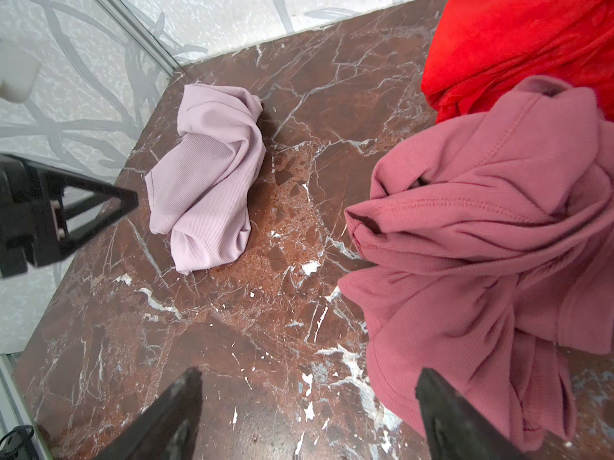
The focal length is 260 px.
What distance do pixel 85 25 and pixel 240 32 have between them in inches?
13.41

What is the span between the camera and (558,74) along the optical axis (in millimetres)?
187

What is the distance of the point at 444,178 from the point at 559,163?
5.4cm

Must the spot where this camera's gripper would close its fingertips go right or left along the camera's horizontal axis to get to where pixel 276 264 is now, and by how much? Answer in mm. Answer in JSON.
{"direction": "left", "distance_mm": 34}

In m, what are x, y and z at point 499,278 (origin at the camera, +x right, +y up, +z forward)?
(0.121, -0.028, 0.163)

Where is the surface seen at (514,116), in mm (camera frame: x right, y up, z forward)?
(116, 60, 146)

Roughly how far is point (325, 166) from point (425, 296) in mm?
196

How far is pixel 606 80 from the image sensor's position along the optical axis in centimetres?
17.7

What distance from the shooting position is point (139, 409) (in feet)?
1.037

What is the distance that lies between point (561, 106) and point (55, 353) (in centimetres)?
69.7

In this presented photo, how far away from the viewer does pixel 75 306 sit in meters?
0.470

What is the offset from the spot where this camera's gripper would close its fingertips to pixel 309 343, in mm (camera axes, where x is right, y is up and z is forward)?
(4, -52, 157)

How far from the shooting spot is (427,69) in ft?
0.722

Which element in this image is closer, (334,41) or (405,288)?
(405,288)

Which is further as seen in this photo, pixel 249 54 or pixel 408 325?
pixel 249 54

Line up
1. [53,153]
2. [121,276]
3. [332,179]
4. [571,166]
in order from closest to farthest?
[571,166], [332,179], [121,276], [53,153]

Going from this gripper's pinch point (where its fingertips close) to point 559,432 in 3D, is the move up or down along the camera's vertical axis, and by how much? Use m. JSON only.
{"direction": "down", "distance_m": 0.052}

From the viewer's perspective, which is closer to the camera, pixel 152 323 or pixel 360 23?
pixel 152 323

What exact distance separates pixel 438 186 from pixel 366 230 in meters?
0.055

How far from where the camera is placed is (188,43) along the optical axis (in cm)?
62.8

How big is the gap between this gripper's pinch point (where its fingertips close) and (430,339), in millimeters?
111

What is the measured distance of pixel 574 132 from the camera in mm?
133

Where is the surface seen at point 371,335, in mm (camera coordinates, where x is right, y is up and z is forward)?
(56, -87, 225)

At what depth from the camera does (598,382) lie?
0.160m

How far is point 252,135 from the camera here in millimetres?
335

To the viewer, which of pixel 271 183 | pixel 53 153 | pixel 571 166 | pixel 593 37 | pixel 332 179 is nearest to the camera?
pixel 571 166

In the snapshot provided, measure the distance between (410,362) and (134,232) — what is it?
19.29 inches
